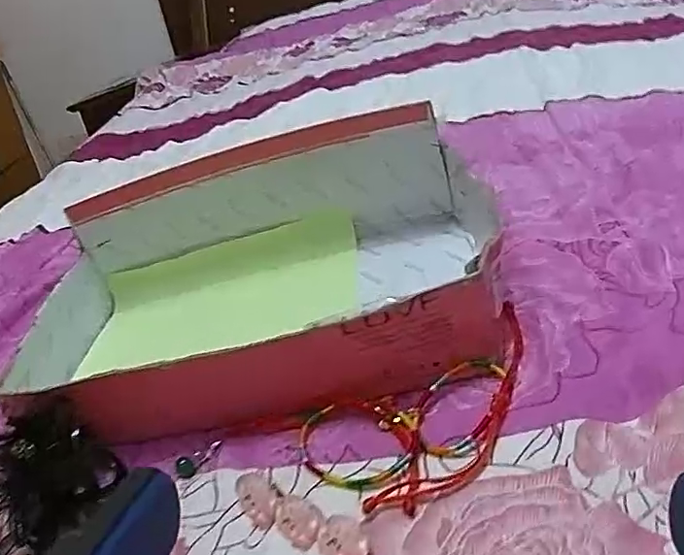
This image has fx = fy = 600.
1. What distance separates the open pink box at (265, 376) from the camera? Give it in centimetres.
approx. 26.3cm
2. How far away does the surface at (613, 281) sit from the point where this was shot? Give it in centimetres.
approx. 27.9cm
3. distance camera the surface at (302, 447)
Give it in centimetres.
approx. 25.2cm
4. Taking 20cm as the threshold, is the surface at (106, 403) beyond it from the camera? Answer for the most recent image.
yes
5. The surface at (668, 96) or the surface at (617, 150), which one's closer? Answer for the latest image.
the surface at (617, 150)
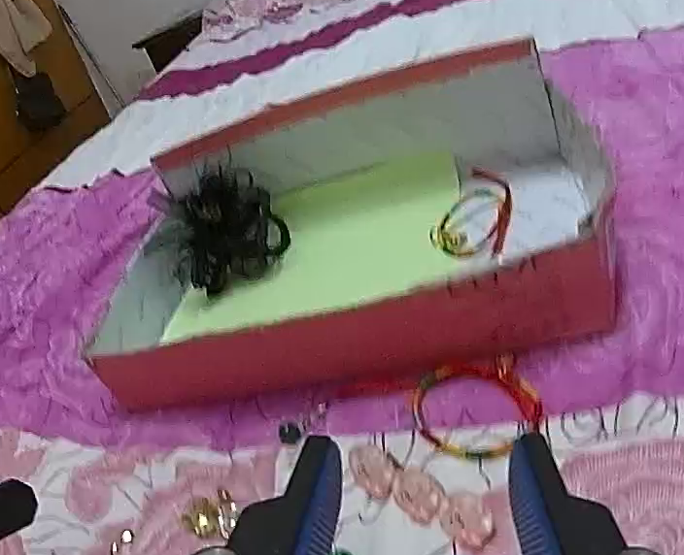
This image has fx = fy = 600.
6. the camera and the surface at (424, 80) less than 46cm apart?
yes
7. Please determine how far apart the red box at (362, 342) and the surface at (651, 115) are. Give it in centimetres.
approx. 25.2cm
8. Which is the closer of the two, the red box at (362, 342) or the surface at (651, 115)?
the red box at (362, 342)
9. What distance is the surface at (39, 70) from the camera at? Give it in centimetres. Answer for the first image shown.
approx. 219.4cm
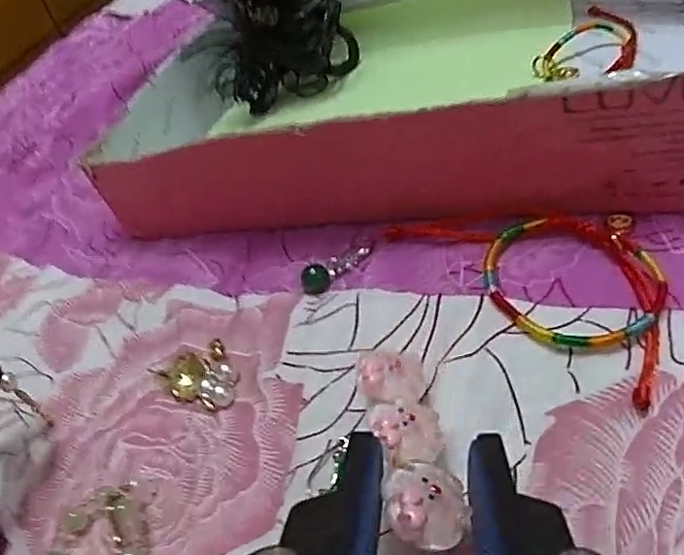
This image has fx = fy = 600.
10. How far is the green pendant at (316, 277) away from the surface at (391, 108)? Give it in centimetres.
approx. 10.7cm
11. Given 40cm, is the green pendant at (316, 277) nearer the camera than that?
yes
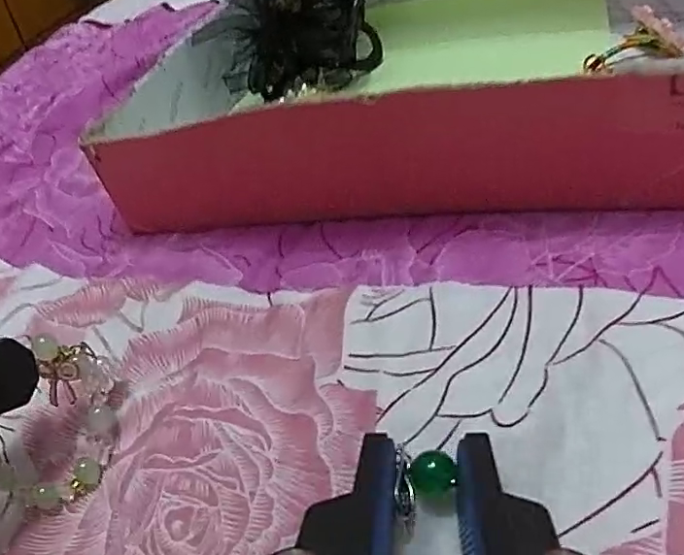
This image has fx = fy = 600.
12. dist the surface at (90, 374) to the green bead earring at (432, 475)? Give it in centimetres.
approx. 11.6cm
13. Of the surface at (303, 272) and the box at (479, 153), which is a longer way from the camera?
the surface at (303, 272)
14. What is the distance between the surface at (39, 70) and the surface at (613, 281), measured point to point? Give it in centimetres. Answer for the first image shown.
approx. 255.3cm
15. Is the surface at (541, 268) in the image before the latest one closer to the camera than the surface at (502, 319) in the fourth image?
no
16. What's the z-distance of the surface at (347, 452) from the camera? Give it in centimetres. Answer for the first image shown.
approx. 24.6cm
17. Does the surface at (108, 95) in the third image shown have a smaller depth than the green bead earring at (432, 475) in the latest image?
no
